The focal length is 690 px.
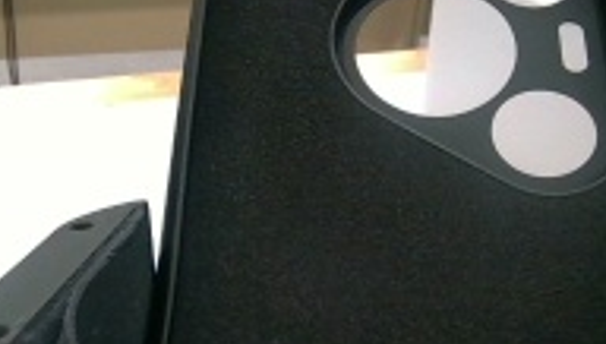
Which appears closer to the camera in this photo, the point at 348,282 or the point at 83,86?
the point at 348,282

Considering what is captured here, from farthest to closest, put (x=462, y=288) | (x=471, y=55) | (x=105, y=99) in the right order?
(x=105, y=99) > (x=471, y=55) > (x=462, y=288)

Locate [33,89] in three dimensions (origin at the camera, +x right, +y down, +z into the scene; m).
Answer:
(-0.175, -0.052, 0.467)

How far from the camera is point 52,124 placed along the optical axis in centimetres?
37.3

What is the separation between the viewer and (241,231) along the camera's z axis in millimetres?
96

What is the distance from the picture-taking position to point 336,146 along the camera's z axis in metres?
0.103

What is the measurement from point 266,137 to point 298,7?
0.028 metres

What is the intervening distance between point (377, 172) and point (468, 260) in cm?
1.9

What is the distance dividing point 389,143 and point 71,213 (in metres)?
0.223

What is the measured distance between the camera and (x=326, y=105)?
0.353 ft

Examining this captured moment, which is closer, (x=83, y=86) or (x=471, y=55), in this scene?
(x=471, y=55)

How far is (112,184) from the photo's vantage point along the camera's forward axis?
0.320m

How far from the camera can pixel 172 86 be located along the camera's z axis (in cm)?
49.0

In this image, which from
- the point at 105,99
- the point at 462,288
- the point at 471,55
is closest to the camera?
the point at 462,288

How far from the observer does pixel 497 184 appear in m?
0.097

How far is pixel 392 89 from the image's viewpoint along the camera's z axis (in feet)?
1.524

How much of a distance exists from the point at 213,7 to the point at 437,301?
0.062 metres

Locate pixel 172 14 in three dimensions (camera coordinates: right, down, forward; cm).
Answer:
(-27.5, -33.2, 151.9)

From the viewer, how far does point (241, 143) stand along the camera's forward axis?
0.103m

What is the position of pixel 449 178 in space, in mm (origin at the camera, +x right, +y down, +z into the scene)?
(21, 1, 99)

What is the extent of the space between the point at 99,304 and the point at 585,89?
7.6 cm

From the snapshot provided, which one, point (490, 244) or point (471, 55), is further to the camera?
point (471, 55)

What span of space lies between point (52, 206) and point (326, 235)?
23.2 centimetres
